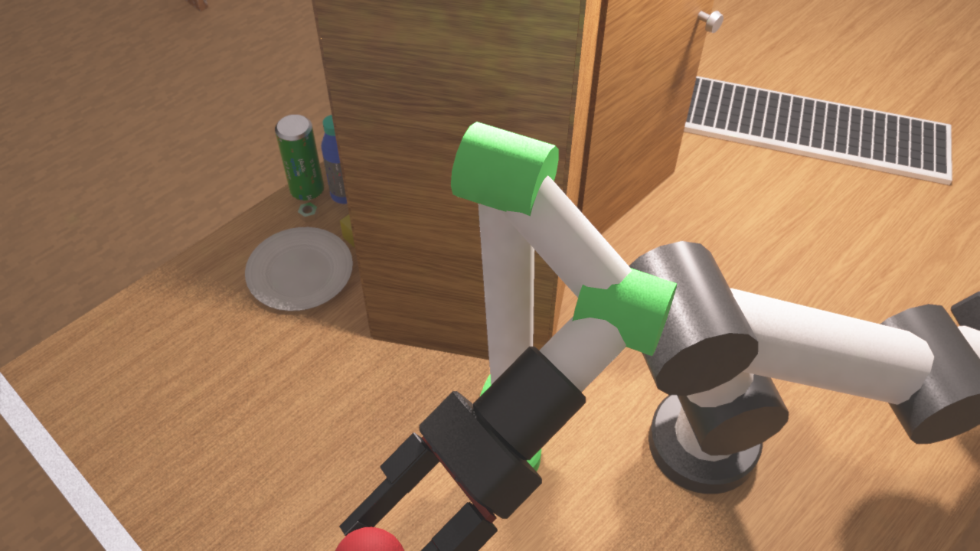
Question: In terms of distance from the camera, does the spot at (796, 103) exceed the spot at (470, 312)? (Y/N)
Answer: Y

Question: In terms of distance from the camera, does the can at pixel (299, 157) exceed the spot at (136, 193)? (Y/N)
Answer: N

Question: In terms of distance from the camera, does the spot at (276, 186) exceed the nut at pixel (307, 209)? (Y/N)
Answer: Y

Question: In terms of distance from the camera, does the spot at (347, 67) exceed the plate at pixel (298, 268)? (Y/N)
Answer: N

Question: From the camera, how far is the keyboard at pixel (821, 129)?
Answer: 1.48 metres

